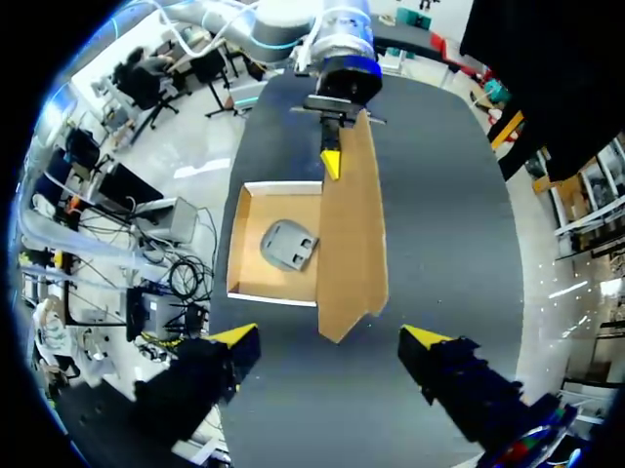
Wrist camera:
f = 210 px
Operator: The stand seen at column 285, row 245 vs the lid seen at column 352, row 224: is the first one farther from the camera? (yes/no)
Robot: yes
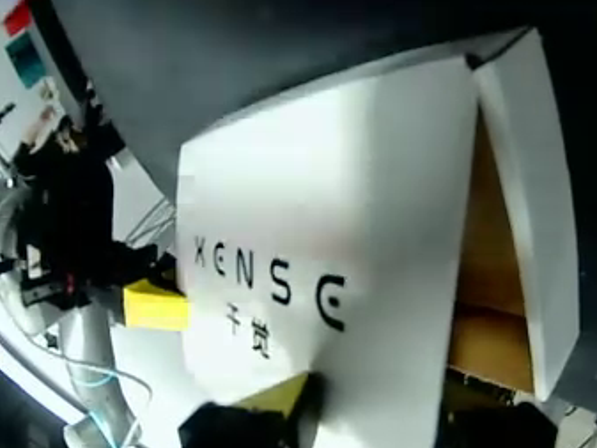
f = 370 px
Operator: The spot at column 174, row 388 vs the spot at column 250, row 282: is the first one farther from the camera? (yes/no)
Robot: yes
